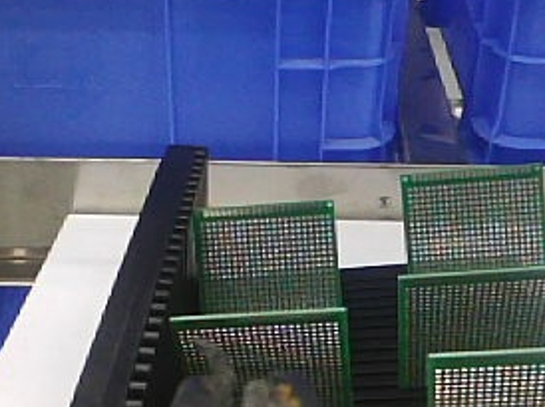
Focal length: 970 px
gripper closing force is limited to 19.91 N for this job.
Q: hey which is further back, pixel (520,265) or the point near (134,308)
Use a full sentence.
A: In this photo, of pixel (520,265) and the point near (134,308), the more distant one is pixel (520,265).
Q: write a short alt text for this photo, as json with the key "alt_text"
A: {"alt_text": "green perforated boards standing upright in a black slotted holder, with blue plastic bins behind"}
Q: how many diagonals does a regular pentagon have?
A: five diagonals
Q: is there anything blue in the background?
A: yes, there are blue plastic bins at the back.
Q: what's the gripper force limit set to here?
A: it's set to 19.91 N.
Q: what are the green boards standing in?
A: they're standing in a black slotted holder.
